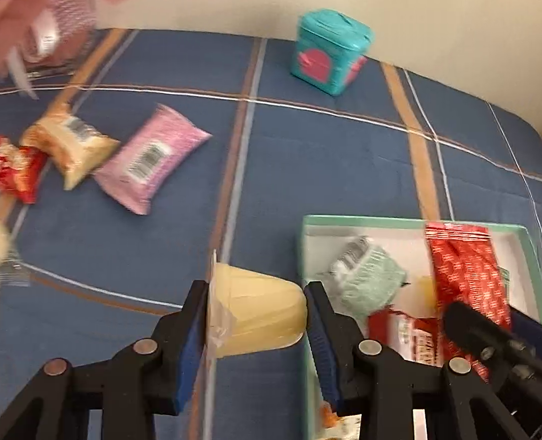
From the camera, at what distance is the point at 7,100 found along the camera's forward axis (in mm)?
280

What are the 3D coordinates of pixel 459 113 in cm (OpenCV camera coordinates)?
(30.4, -16.6, 40.4)

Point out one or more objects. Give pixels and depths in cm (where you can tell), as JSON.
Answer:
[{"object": "blue-clothed desk", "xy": [298, 166], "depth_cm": 29.2}, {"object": "pale jelly cup", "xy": [258, 316], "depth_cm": 10.1}, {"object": "tray", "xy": [305, 255]}]

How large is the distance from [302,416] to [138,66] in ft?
1.37

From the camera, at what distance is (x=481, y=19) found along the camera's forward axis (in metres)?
0.32

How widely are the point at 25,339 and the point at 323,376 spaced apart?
23.4cm

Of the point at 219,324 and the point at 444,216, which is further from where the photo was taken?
the point at 444,216

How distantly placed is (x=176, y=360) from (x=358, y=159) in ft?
0.93

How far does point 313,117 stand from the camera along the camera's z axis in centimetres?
32.8

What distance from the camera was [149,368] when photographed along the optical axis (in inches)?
2.74

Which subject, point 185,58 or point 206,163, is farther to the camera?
point 185,58

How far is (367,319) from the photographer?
8.02 inches

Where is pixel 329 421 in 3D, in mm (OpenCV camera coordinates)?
(42, 137, 174)

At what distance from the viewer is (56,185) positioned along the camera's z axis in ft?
0.79

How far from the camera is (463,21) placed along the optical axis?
1.106 ft

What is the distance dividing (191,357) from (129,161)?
19.5 cm

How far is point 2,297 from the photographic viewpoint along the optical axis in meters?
0.18

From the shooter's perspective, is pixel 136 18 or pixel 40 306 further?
pixel 136 18
